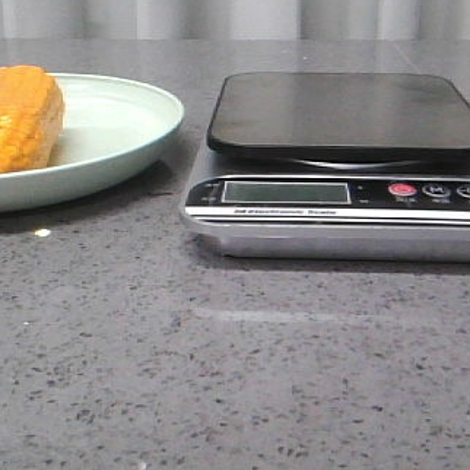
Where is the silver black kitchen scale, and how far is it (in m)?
(351, 167), 0.331 m
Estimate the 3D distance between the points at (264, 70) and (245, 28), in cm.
4.9
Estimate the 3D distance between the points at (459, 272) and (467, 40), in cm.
60.9
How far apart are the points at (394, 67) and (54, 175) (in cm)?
53.3
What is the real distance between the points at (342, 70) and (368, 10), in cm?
7.7
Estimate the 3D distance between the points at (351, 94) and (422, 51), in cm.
9.3
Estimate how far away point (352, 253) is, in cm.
28.7
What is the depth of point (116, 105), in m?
0.468
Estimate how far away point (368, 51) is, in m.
0.818
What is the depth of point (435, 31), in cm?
81.1
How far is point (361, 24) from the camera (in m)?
0.814
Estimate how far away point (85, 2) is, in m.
0.824
